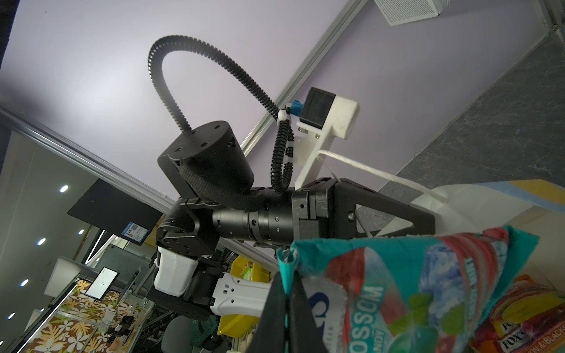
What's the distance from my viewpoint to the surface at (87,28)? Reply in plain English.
Along the camera's viewing axis, the surface at (87,28) is 43.2 centimetres out.
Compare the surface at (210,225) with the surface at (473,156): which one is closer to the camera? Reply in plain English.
Checking the surface at (210,225) against the surface at (473,156), the one with less depth is the surface at (210,225).
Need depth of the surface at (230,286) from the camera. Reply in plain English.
The depth of the surface at (230,286) is 38.1 centimetres.
